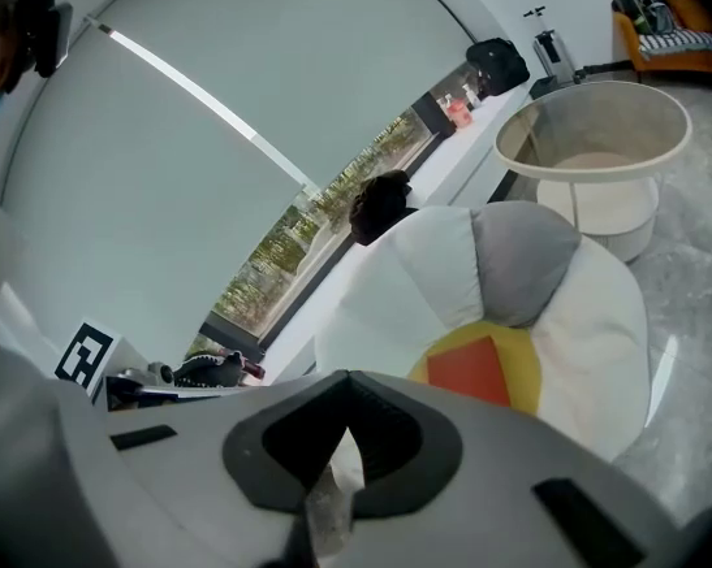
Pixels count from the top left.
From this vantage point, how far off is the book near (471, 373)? ~384 mm.
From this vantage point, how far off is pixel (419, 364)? ~558 mm.
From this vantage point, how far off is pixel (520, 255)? ~368 mm.
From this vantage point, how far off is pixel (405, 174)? ~733 mm.
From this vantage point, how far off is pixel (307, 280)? ~1009 mm.
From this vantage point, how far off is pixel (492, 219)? ~416 mm.
